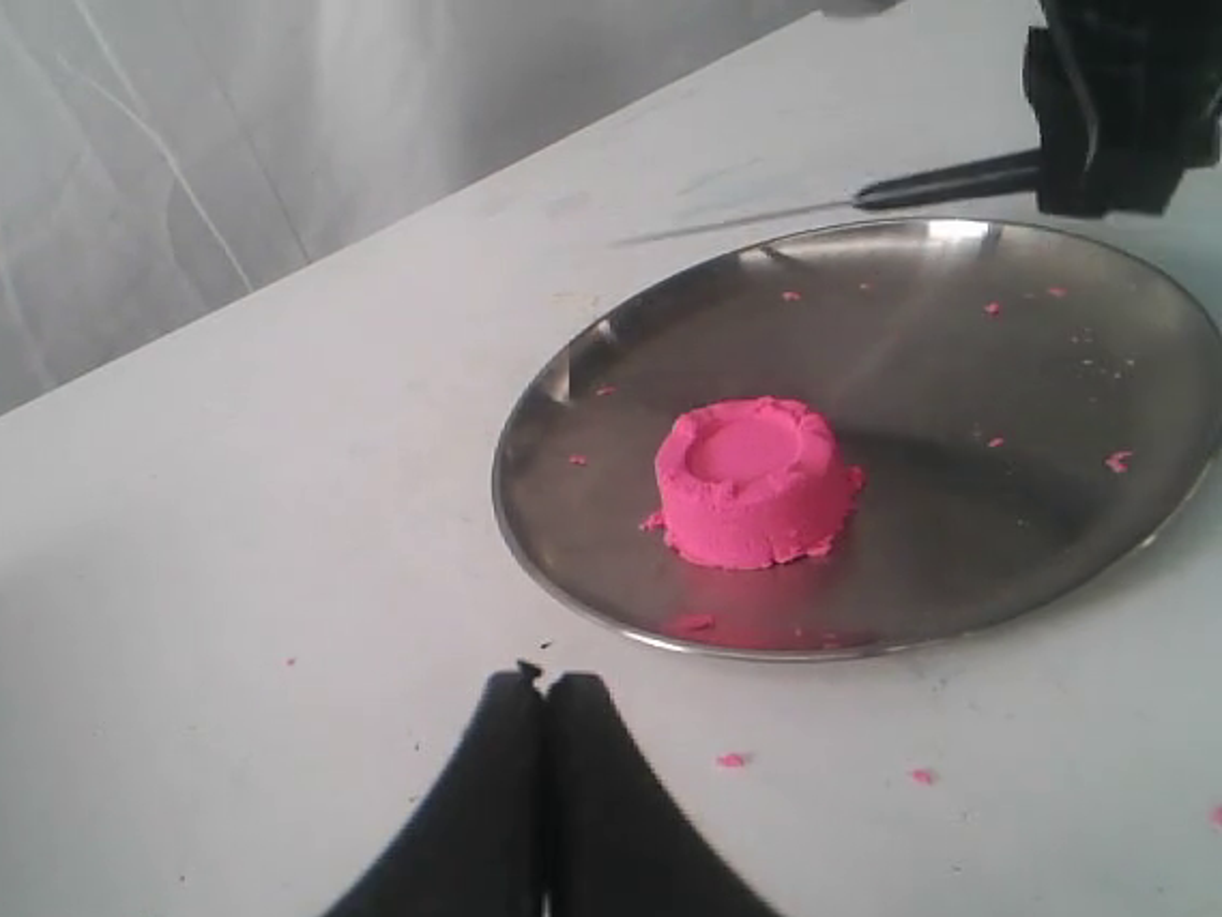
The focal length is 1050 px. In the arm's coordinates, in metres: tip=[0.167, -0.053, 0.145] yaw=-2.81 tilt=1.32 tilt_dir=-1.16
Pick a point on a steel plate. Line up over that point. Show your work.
Steel plate: pixel (967, 364)
Where the gripper would land: below the picture
Offset right in the picture ≈ 0.127 m
Offset up in the picture ≈ 0.276 m
Picture right, in the arm's axes = (cos(yaw), sin(yaw)) = (cos(-2.81), sin(-2.81)) = (-0.946, -0.326)
Picture up, in the arm's axes = (-sin(yaw), cos(yaw)) = (0.326, -0.946)
Move = offset right × picture right + offset up × picture up = 0.127 × (-0.946, -0.326) + 0.276 × (0.326, -0.946) = (-0.030, -0.302) m
Target = tip + move = (0.167, -0.053) + (-0.030, -0.302) = (0.137, -0.355) m
Distance to move = √((-0.030)² + (-0.302)²) = 0.303 m
Already lined up (within 0.02 m)? 0.303 ≥ 0.02, so no
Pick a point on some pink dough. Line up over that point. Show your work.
Pink dough: pixel (757, 477)
Where the gripper would land: below the picture
Offset right in the picture ≈ 0.038 m
Offset up in the picture ≈ 0.204 m
Picture right, in the arm's axes = (cos(yaw), sin(yaw)) = (cos(-2.81), sin(-2.81)) = (-0.946, -0.326)
Picture up, in the arm's axes = (-sin(yaw), cos(yaw)) = (0.326, -0.946)
Move = offset right × picture right + offset up × picture up = 0.038 × (-0.946, -0.326) + 0.204 × (0.326, -0.946) = (0.031, -0.205) m
Target = tip + move = (0.167, -0.053) + (0.031, -0.205) = (0.198, -0.258) m
Distance to move = √(0.031² + (-0.205)²) = 0.207 m
Already lined up (within 0.02 m)? 0.207 ≥ 0.02, so no
